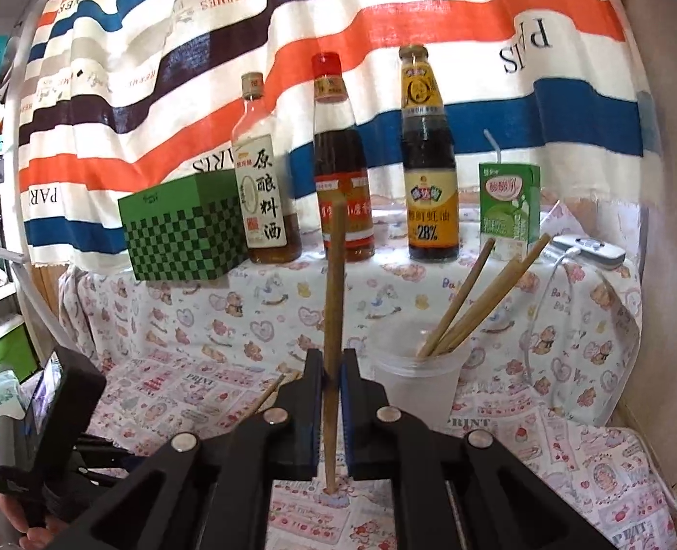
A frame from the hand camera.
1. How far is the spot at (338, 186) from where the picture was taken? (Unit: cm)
Maybe 31.8 cm.
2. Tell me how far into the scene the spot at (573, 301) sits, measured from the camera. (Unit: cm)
It's about 25.2 cm away.
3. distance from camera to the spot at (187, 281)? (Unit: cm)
Depth: 38.1 cm.
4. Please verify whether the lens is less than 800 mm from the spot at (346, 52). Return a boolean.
True
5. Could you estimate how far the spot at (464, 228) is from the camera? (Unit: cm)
Maybe 37.8 cm.
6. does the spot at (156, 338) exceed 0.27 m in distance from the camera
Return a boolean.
True
